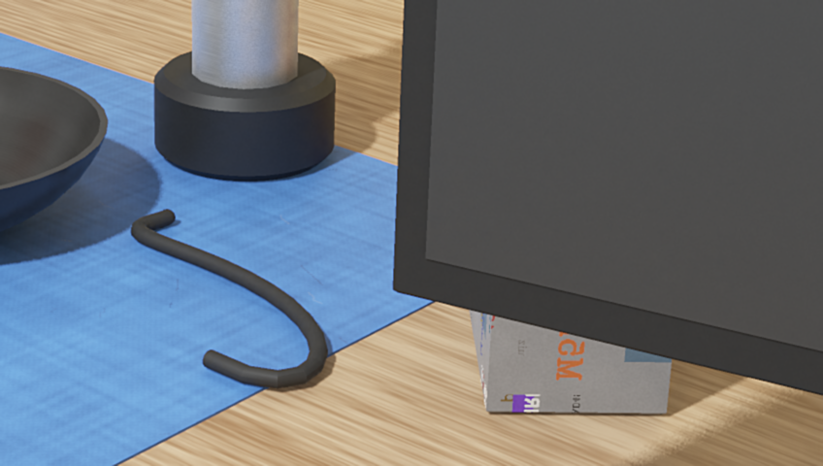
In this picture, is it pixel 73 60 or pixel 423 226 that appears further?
pixel 73 60

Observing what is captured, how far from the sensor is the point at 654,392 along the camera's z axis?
25.57 inches

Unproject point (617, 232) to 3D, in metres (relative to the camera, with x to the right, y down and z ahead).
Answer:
(0.049, 0.000, 0.486)

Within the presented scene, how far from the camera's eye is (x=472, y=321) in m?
0.703

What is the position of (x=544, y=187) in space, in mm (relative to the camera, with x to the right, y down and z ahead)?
(32, -11, 490)

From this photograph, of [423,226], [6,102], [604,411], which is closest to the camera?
[423,226]

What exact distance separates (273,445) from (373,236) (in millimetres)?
161

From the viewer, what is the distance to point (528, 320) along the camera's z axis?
50.6cm

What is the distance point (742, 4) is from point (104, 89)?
19.75 inches

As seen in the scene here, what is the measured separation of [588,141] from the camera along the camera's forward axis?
0.481m

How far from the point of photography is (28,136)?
0.810m

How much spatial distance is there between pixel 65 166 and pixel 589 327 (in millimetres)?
289

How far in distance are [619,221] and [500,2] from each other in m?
0.059

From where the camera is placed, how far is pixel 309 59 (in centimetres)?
84.9

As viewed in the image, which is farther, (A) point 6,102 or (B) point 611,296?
(A) point 6,102

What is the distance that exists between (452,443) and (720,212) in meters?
0.185

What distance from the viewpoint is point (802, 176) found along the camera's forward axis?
46.0 cm

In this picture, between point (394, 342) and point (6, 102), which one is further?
point (6, 102)

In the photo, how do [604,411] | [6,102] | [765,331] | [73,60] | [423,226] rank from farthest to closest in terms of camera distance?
[73,60]
[6,102]
[604,411]
[423,226]
[765,331]

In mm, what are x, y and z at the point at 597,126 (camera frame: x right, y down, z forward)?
(43, -25, 478)

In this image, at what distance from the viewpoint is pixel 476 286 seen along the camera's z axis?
50.9 cm

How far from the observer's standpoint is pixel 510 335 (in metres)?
0.639

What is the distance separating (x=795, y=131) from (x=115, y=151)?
436mm
